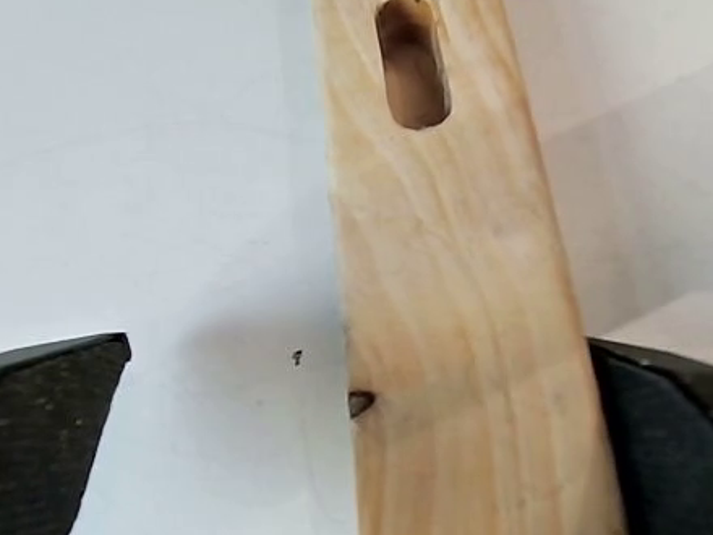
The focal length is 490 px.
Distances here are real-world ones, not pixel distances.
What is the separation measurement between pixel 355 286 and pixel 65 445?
5.3 centimetres

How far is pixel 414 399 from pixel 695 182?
93mm

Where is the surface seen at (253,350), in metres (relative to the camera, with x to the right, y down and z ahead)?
(-0.024, 0.019, 0.109)

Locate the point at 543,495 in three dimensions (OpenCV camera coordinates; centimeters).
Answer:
(2.7, 3.3, 6.9)

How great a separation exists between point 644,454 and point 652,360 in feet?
0.044

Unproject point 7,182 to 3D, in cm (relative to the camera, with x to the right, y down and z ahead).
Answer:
(-8.9, -2.2, 12.5)

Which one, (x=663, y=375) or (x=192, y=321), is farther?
(x=192, y=321)

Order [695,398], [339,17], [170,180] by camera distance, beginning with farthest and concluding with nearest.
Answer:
[170,180]
[339,17]
[695,398]

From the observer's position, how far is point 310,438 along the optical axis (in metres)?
0.103

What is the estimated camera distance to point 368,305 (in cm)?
8.0

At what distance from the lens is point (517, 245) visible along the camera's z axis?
0.265 feet

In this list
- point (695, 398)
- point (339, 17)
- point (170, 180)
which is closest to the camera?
point (695, 398)

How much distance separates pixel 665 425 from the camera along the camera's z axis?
0.215ft

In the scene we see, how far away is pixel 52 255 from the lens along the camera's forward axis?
0.117 meters

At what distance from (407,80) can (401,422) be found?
6.2 cm

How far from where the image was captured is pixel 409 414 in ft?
0.241

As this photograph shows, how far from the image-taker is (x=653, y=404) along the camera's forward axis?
67 mm

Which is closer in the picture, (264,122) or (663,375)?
(663,375)

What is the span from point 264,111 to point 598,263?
89mm

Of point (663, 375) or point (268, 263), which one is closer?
point (663, 375)

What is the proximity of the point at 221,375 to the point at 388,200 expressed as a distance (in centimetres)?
5.6

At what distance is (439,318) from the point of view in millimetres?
78

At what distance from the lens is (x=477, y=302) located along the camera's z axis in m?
0.079
